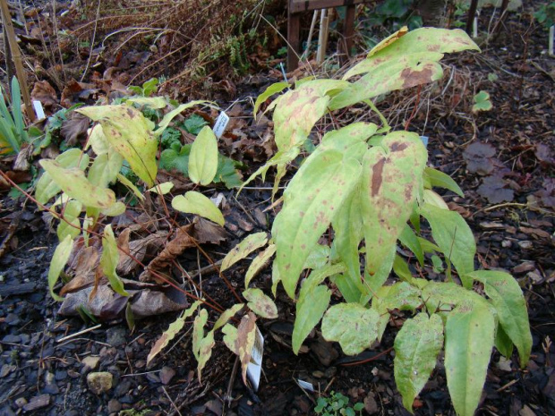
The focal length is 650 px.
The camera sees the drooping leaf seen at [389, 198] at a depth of 42.8 cm.
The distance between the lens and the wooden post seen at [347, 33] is 106.1 cm.
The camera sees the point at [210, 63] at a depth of 109.0 cm.
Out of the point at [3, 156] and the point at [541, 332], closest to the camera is the point at [541, 332].
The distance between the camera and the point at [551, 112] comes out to 99.1 cm.
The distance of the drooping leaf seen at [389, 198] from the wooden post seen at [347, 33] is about 69.2 cm.
